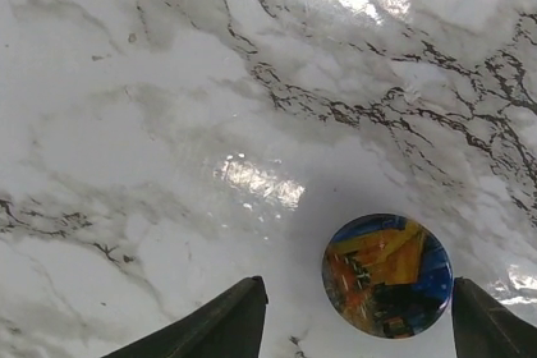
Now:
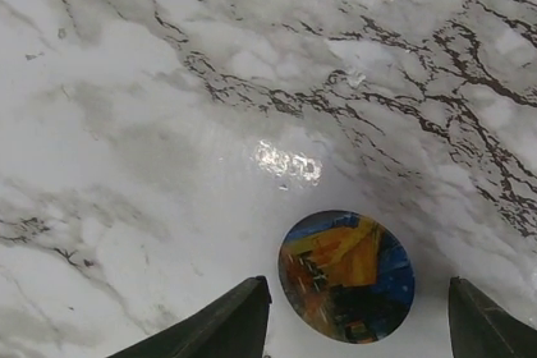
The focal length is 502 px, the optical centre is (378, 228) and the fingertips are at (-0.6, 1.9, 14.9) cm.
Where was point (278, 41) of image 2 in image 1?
[343, 58]
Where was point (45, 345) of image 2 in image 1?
[70, 341]
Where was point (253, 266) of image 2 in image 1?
[297, 264]
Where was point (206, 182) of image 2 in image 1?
[260, 183]
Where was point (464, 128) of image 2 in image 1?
[505, 144]
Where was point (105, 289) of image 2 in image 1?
[142, 285]
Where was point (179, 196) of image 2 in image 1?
[231, 196]
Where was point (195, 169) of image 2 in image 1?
[250, 171]
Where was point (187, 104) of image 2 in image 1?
[249, 110]
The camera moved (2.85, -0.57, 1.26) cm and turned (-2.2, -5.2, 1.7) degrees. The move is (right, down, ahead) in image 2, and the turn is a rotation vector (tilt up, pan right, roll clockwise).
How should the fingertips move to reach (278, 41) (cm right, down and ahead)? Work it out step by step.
Same point in image 1: (343, 58)
Lens distortion: small
Corrected for the turn = (343, 58) rotated by (2.2, 5.2, -1.7) degrees = (383, 37)
Parallax in x = 383 - 278 = 105 px
Pixels from centre = 383 - 378 = 5 px
Depth = (focal length * move right - pixels from centre * move ahead) / parallax = (502 * 2.85 - 5 * 1.26) / 105 = (1430.7 - 6.3) / 105 = 1424.4 / 105 = 13.6 cm
Right of the camera = (x - centre x) * depth / focal length = (278 - 378) * 13.6 / 502 = -2.7 cm
Down from the camera = (y - centre y) * depth / focal length = (41 - 228) * 13.6 / 502 = -5.1 cm
Offset = (right, down, depth) - fingertips = (-2.7, -5.1, 13.6) - (-0.6, 1.9, 14.9) = (-2.1, -7.0, -1.3) cm
Is that point where the fingertips would close? no
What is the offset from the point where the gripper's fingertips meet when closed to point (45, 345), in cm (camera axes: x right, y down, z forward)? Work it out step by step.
Same point in image 1: (70, 341)
Lens distortion: small
Corrected for the turn = (70, 341) rotated by (2.2, 5.2, -1.7) degrees = (135, 324)
Parallax in x = 135 - 45 = 90 px
Pixels from centre = 135 - 378 = -243 px
Depth = (focal length * move right - pixels from centre * move ahead) / parallax = (502 * 2.85 - (-243) * 1.26) / 90 = (1430.7 - (-306.18)) / 90 = 1736.88 / 90 = 19.3 cm
Right of the camera: about -13.0 cm
Down from the camera: about 4.6 cm
Offset = (right, down, depth) - fingertips = (-13.0, 4.6, 19.3) - (-0.6, 1.9, 14.9) = (-12.4, 2.7, 4.4) cm
Is that point where the fingertips would close? no
